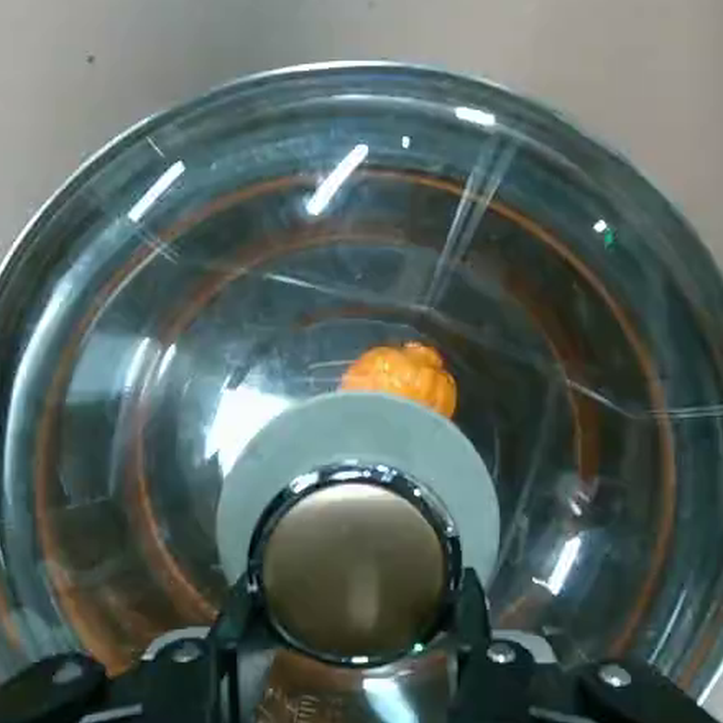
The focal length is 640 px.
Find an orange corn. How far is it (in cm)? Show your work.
Location: (398, 370)
Opposite edges: (356, 359), (456, 386)
Span in the image = √((456 - 356)² + (386 - 359)²) = 104 px
Actual span ≈ 3.7 cm
Depth = focal length · actual span / span in the image = 640 · 3.7 / 104 = 22.8 cm
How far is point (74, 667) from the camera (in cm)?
10.4
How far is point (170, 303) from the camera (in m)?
0.21
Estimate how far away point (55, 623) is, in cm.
19.5
